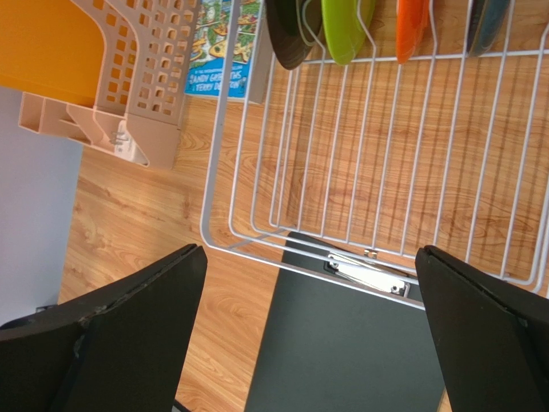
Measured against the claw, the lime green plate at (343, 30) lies right.
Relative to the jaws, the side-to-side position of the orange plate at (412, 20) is 8.0 cm to the right.
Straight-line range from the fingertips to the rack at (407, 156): 26.2 cm.
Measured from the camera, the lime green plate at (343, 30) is 32.3 cm away.
